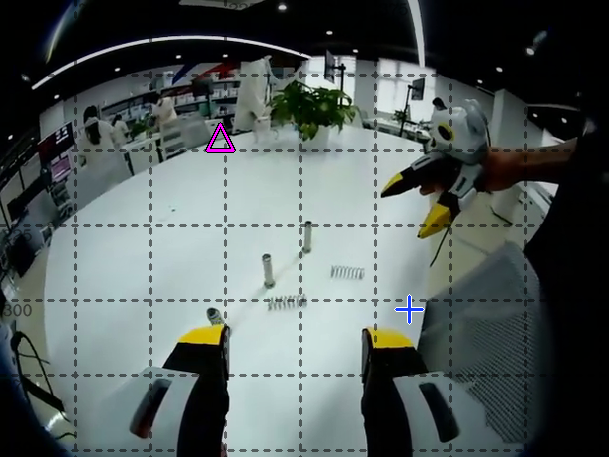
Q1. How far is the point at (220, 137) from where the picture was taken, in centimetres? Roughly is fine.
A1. 281 cm.

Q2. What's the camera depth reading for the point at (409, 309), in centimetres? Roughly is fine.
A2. 25 cm.

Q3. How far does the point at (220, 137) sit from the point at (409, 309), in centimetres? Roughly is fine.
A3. 341 cm.

